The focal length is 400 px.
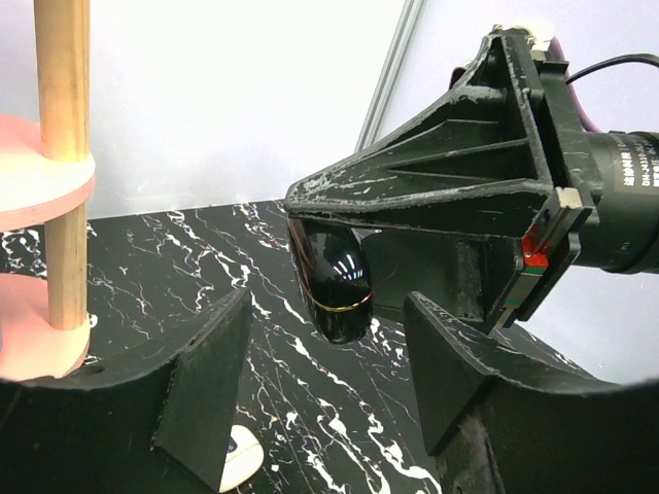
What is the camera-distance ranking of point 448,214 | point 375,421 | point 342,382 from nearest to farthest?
point 448,214 < point 375,421 < point 342,382

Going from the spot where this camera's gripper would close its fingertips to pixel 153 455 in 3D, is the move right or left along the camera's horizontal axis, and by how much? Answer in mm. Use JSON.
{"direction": "left", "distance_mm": 29}

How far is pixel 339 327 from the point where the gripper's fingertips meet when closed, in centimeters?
1.5

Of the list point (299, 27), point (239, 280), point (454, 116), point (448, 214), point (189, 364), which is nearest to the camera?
point (189, 364)

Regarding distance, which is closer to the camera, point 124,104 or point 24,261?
point 24,261

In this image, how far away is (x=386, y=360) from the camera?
510 mm

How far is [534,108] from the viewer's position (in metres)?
0.15

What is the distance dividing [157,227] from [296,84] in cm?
34.2

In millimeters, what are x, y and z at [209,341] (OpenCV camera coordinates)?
(-30, 22, 99)

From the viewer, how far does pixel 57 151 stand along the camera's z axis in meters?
0.29

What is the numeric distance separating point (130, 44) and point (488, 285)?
529 millimetres

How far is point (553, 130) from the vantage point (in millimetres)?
144

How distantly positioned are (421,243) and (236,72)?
54.7 centimetres

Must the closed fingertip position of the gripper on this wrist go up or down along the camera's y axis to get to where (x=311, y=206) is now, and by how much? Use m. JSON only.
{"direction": "up", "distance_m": 0.034}

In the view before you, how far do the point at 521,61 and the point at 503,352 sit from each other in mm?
121

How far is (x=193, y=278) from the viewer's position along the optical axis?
53.3 cm

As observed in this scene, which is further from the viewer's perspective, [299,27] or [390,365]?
[299,27]

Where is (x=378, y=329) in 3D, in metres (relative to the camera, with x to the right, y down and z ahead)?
(0.066, 0.110, 0.559)

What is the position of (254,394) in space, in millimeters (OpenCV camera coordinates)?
(-77, 146, 407)

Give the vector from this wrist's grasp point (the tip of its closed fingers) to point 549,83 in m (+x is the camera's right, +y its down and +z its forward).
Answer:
(0.090, -0.087, 0.011)

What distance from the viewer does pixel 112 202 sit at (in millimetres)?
589

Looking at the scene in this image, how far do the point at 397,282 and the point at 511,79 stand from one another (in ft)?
0.29

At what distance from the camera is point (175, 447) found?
0.256ft

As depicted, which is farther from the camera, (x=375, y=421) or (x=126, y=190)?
(x=126, y=190)

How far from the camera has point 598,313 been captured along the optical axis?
0.67 meters

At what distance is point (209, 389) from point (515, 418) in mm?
70

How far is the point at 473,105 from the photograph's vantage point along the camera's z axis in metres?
0.15
